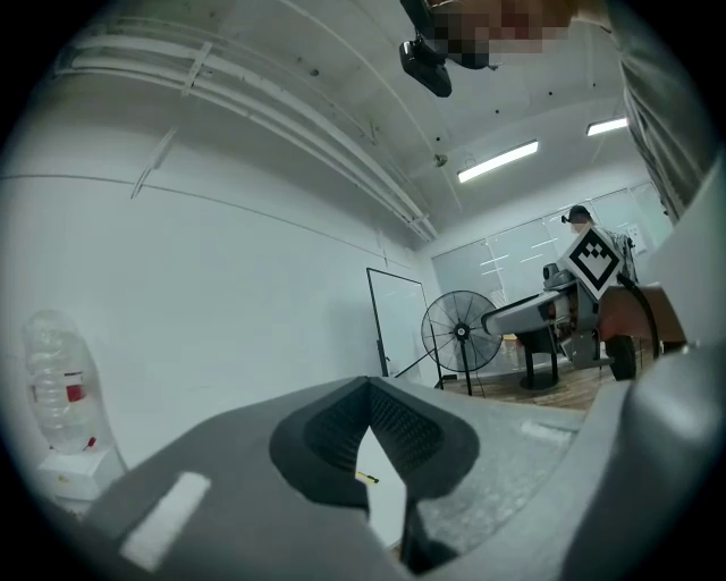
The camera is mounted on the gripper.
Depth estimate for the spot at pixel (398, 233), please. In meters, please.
3.00 m.
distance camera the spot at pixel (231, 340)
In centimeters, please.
74 cm.
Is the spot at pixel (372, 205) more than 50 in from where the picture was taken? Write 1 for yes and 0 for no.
1
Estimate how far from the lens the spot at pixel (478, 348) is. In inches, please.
54 in.
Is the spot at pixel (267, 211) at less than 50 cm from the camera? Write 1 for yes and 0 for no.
0
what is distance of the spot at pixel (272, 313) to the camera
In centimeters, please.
97 cm.
